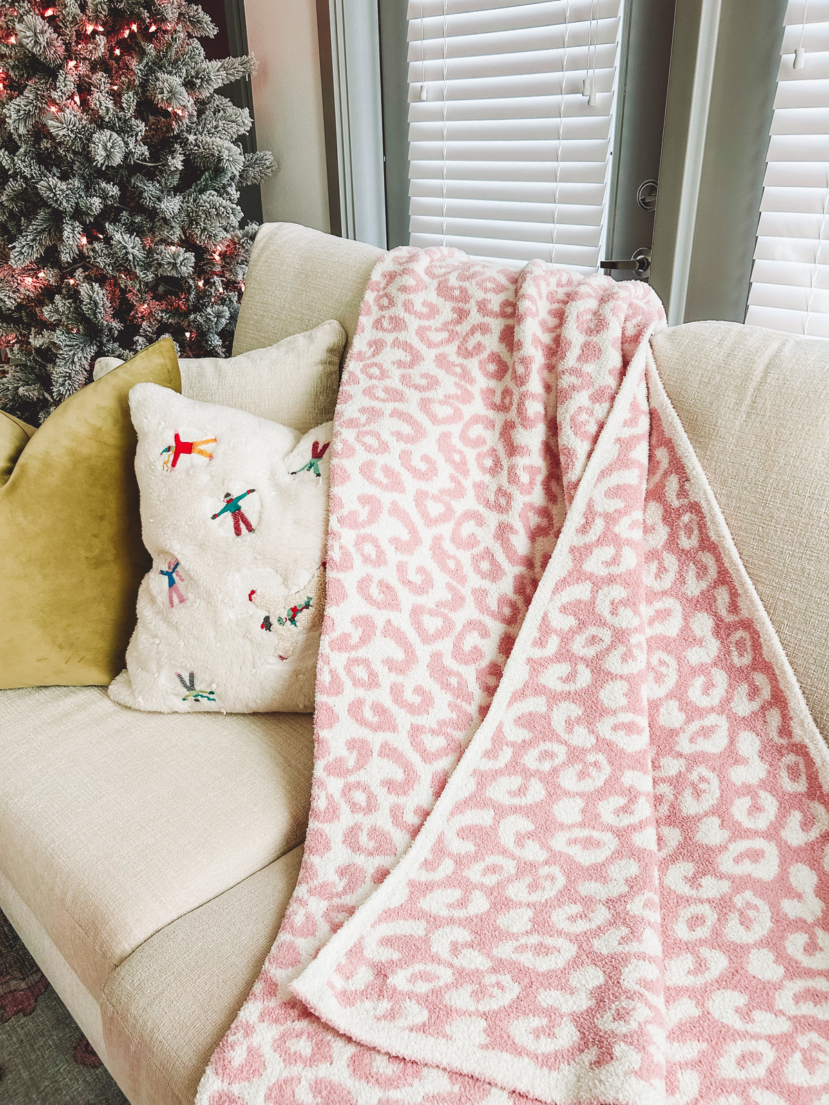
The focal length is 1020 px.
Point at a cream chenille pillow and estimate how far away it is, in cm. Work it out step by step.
Position in the image: (226, 558)
Edges: (226, 408), (226, 710)
Span in the image = 710 - 408 = 302 px
True span: about 44.0 cm
Depth = focal length * true span / span in the image = 1020 * 44.0 / 302 = 148.6 cm
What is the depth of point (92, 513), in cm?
156.2
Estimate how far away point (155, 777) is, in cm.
139.3
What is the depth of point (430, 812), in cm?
127.5
